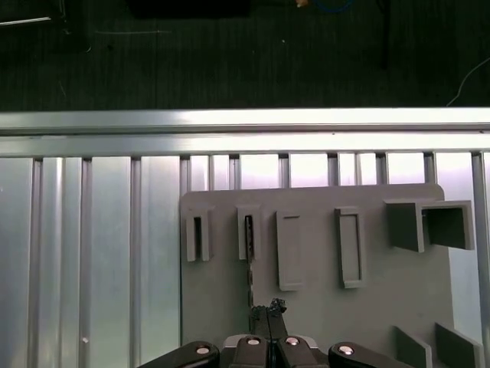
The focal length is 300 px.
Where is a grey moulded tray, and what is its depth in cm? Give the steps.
Location: (354, 257)
Edges: (182, 280), (449, 275)
Apparent size = sqrt((449 - 182)**2 + (280 - 275)**2) = 267 px
Physical size ~ 20.8 cm
Distance from the camera = focal length * physical size / apparent size = 300 * 20.8 / 267 = 23.4 cm
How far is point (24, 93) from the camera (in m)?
1.09
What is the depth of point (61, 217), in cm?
24.0
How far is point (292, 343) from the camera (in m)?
0.11
